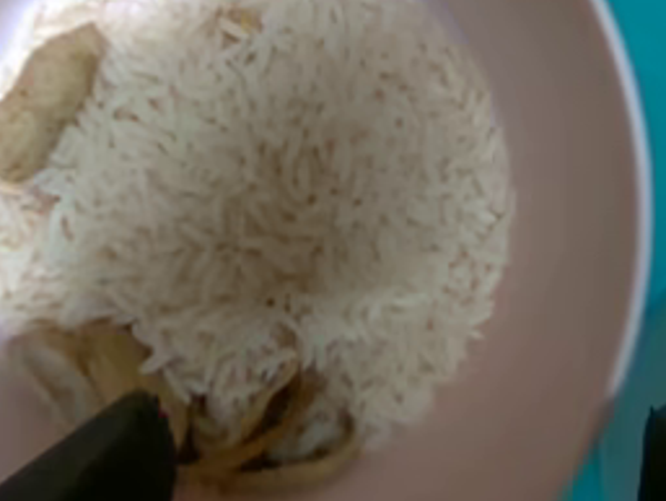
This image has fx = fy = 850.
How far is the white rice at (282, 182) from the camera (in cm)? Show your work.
True size ≈ 8.8 cm
Edge pixels: (1, 64), (498, 273)
Apparent size = √((498 − 1)² + (273 − 64)²) = 539 px
Depth = focal length × true size ÷ apparent size = 850 × 8.8 ÷ 539 = 13.9 cm
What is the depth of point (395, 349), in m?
0.136
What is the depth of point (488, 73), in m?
0.133
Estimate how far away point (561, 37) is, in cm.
11.2
